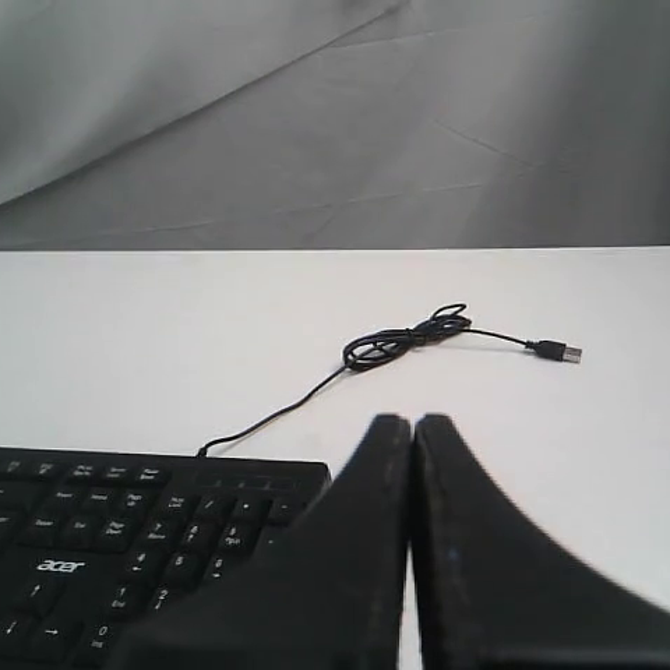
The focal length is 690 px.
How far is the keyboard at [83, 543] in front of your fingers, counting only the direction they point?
181 mm.
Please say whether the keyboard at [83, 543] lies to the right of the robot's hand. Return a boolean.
False
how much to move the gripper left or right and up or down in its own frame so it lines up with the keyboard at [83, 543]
Left: 157 mm, down: 155 mm.
